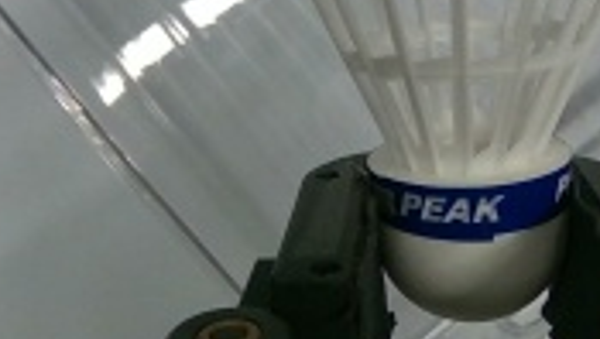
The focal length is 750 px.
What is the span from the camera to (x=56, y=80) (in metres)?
0.22

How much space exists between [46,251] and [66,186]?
0.062 ft

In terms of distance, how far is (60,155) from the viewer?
8.62 inches

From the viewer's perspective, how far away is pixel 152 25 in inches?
8.62

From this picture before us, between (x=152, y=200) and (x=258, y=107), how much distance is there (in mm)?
39

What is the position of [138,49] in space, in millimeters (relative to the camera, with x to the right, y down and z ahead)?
(-44, -34, 219)

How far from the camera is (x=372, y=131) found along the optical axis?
211 mm

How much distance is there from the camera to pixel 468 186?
0.255 ft

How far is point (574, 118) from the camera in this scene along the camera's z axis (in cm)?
20.6

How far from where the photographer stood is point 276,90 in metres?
0.21

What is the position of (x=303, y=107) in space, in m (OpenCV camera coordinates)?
(0.002, -0.017, 0.214)

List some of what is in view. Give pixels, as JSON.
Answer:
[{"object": "white shuttlecock", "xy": [461, 5]}]

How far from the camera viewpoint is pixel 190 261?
0.701 feet
